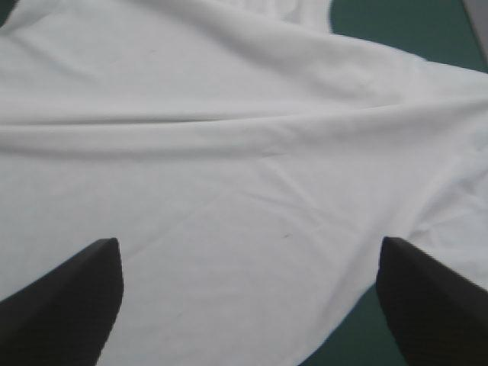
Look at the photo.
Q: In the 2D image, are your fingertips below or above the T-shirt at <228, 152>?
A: below
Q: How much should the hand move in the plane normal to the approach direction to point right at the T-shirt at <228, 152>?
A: left by 16mm, down by 39mm
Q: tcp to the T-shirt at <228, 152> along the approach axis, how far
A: 228mm
